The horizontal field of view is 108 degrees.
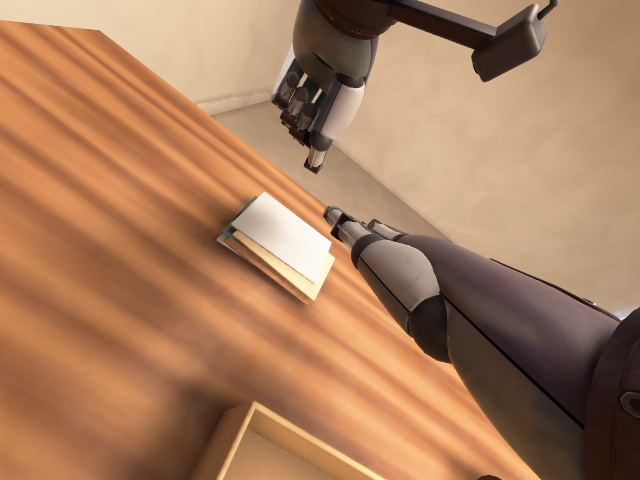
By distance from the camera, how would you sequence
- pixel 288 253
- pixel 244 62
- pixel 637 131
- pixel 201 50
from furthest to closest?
pixel 637 131
pixel 244 62
pixel 201 50
pixel 288 253

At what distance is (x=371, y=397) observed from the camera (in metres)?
0.280

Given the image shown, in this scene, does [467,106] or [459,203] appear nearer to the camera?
[467,106]

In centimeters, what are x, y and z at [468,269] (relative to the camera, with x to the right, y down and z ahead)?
(4.8, 0.9, 7.5)

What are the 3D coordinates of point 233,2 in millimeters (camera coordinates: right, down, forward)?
(-491, -1348, 1329)

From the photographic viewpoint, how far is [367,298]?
1.234 feet

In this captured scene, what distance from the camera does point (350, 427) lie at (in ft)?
0.812

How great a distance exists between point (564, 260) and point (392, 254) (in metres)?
3.838

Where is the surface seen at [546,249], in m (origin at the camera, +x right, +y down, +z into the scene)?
(2.615, 0.110, 2.703)

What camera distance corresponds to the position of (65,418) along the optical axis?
0.505ft

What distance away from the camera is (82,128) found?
0.279m

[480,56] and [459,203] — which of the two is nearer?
[480,56]

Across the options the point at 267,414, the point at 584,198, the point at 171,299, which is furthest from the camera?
the point at 584,198

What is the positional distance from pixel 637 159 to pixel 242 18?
336.2 cm

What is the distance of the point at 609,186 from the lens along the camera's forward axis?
2197 millimetres

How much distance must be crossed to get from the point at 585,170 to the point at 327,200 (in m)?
2.443

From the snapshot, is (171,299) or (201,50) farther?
(201,50)

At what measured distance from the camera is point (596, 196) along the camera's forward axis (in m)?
2.272

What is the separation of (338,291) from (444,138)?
103.06 inches

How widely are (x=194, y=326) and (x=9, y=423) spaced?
0.110 meters

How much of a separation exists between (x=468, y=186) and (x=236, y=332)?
116.88 inches

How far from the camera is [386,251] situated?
10.4 centimetres

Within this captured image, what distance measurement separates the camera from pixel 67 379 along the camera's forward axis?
16.4 centimetres
